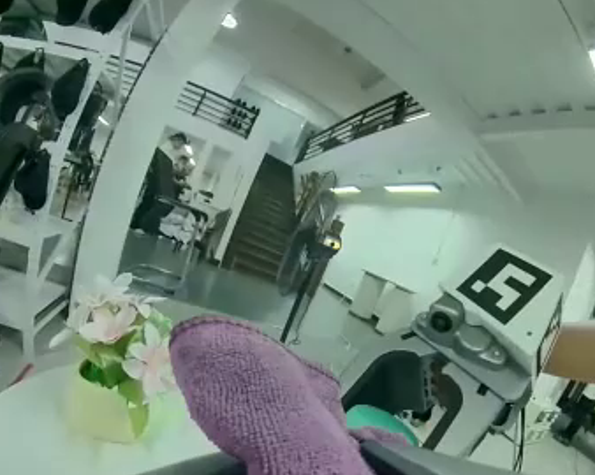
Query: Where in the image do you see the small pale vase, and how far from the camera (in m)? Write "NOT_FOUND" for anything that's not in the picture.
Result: (106, 405), 0.23 m
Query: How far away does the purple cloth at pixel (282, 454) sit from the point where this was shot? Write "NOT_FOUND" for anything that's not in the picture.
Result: around 0.05 m
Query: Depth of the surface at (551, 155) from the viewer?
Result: around 2.05 m
